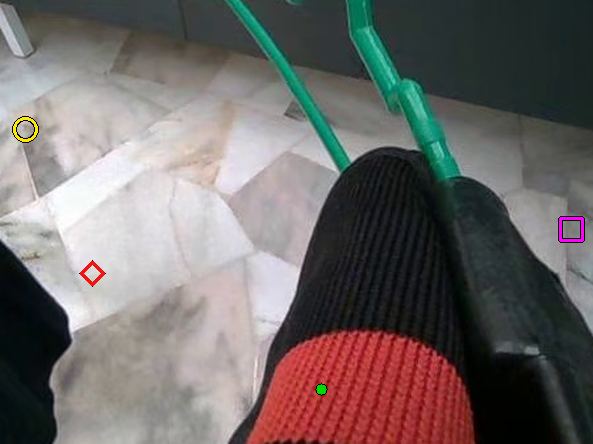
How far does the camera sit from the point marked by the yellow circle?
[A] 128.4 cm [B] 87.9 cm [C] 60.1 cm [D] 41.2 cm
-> A
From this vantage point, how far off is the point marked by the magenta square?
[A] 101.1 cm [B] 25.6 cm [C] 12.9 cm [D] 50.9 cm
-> A
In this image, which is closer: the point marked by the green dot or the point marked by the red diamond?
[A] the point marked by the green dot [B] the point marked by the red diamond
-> A
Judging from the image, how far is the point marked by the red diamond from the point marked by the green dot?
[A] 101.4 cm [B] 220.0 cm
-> A
